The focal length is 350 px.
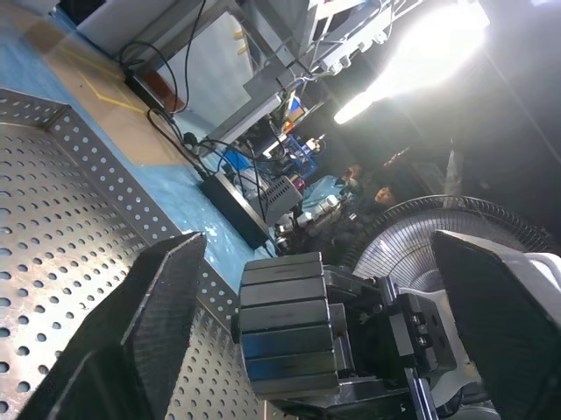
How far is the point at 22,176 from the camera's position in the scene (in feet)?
0.939

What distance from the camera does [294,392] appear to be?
11.0cm

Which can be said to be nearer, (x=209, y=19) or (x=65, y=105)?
(x=65, y=105)

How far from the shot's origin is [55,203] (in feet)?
0.981

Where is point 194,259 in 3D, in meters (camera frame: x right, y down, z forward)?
(-0.024, 0.014, 0.097)

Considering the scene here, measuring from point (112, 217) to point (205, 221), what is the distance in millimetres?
280

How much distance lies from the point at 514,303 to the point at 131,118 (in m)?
0.749

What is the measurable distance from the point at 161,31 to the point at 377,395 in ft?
3.429

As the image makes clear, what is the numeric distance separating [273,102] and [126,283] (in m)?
0.939

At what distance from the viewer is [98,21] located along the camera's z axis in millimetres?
782

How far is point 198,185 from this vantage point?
0.794 meters

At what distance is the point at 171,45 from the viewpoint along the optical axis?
101.2 cm

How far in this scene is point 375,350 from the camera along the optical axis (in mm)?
162

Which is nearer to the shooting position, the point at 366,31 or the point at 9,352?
the point at 9,352

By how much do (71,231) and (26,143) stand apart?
4.22 inches

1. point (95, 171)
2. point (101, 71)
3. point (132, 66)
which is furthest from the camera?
point (132, 66)

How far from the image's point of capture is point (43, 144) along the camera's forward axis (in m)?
0.349

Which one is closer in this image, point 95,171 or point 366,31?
point 95,171

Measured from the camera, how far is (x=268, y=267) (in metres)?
0.137

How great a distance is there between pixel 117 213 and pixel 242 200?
48.3 centimetres

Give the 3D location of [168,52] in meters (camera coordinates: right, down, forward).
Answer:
(-0.339, -0.479, 1.034)

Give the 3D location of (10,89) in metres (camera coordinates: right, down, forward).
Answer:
(-0.233, -0.105, 0.293)

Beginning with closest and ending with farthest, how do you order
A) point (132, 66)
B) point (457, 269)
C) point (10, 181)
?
point (457, 269)
point (10, 181)
point (132, 66)
